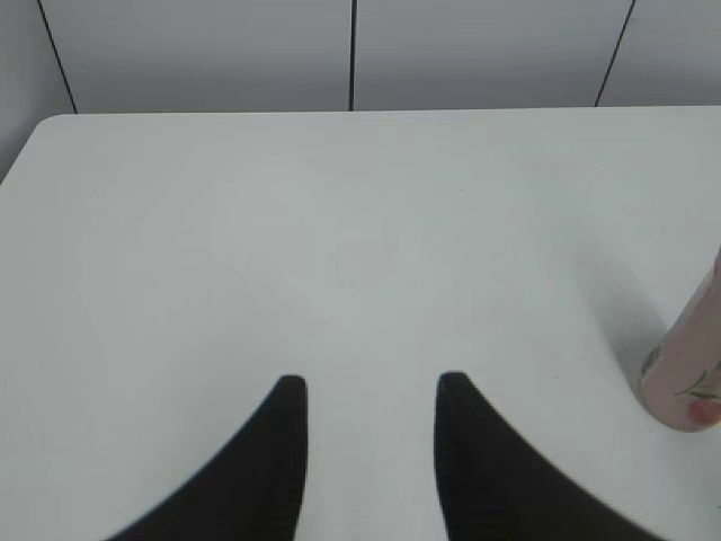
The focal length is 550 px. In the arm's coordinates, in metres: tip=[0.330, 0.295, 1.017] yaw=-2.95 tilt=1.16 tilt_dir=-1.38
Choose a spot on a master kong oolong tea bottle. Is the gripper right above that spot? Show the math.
Master kong oolong tea bottle: pixel (686, 378)
Spot straight below the gripper: below the picture
Gap right in the picture ≈ 0.225 m
Gap up in the picture ≈ 0.157 m
Picture right, in the arm's axes = (cos(yaw), sin(yaw)) = (cos(-2.95), sin(-2.95)) = (-0.982, -0.190)
Picture up, in the arm's axes = (-sin(yaw), cos(yaw)) = (0.190, -0.982)
Move = gap right · picture right + gap up · picture up = 0.225 · (-0.982, -0.190) + 0.157 · (0.190, -0.982) = (-0.191, -0.197) m
New position = tip + move = (0.330, 0.295) + (-0.191, -0.197) = (0.139, 0.098) m
Distance to move = √((-0.191)² + (-0.197)²) = 0.274 m
Lined up (within 0.02 m)? 0.274 ≥ 0.02, so no
